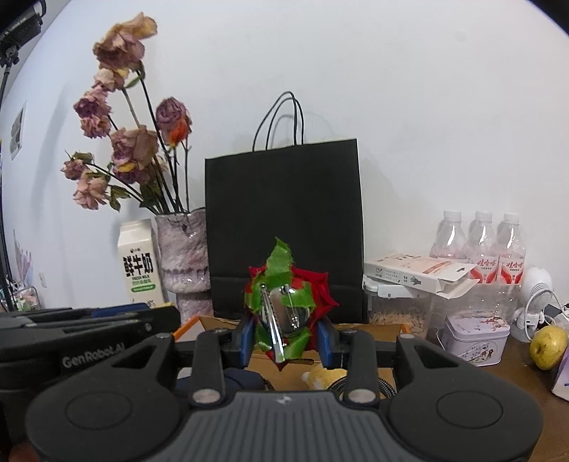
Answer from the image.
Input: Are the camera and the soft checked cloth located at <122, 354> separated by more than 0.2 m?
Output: I can't find the soft checked cloth in this picture.
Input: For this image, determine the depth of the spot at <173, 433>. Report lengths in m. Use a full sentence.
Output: The estimated depth of the spot at <173, 433> from the camera is 0.041 m.
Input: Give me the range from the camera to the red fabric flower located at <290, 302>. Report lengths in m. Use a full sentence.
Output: The red fabric flower located at <290, 302> is at a depth of 0.131 m.
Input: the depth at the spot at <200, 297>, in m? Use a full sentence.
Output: The spot at <200, 297> appears at a camera distance of 0.480 m.
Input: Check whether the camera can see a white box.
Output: Yes
